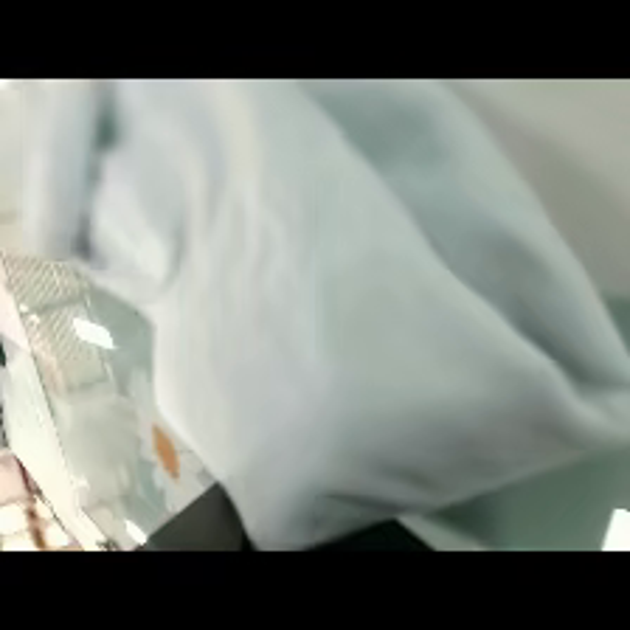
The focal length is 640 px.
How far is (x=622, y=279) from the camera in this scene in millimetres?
135

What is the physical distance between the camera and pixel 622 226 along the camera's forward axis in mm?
131

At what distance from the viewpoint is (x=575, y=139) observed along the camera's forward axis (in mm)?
133

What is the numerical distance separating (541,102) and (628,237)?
0.034 metres

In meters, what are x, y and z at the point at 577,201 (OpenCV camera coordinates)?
(0.064, -0.032, 0.137)

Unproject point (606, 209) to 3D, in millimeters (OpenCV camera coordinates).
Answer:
(68, -29, 133)

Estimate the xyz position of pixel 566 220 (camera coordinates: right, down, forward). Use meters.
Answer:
(0.064, -0.028, 0.141)

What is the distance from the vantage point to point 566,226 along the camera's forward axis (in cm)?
14.1

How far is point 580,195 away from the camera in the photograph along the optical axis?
136 millimetres

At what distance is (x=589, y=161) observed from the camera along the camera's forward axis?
0.132 meters

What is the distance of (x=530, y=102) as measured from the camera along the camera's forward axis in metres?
0.139

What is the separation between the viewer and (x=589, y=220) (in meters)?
0.136

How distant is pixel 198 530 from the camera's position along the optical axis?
13.9 cm

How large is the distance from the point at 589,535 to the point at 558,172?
0.297 feet
